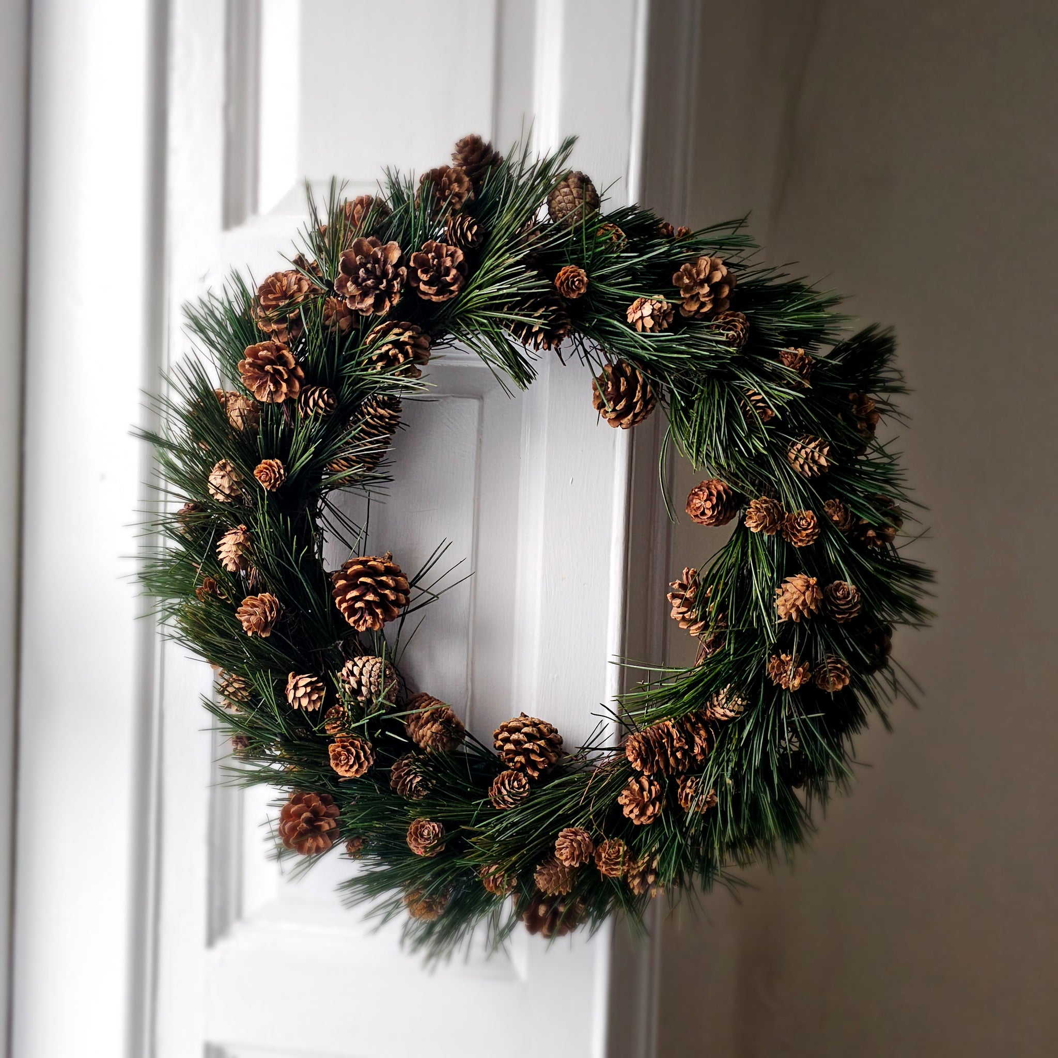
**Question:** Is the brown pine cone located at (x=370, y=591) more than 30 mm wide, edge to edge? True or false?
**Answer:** True.

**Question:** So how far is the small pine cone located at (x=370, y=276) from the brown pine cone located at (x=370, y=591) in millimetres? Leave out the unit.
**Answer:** 172

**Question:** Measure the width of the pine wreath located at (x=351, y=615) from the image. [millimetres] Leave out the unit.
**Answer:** 431

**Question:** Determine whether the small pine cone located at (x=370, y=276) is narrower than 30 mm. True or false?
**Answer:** False.

